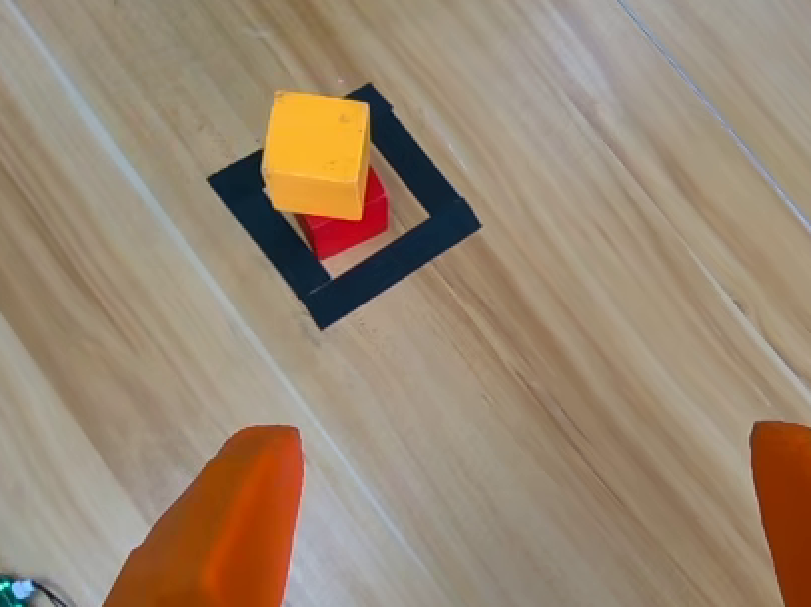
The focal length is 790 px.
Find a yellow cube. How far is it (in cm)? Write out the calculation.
Location: (318, 132)
Opposite edges: (308, 214), (324, 96)
Size in the image = sqrt((324 - 308)^2 + (214 - 96)^2) = 119 px
Physical size: about 5.1 cm
Distance from the camera = focal length * physical size / size in the image = 790 * 5.1 / 119 = 33.9 cm
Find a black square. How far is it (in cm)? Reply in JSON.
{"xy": [330, 300], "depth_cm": 39.9}
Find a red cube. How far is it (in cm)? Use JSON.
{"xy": [330, 236], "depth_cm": 38.6}
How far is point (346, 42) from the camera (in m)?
0.43
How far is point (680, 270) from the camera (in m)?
0.43
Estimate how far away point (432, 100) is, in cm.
42.9
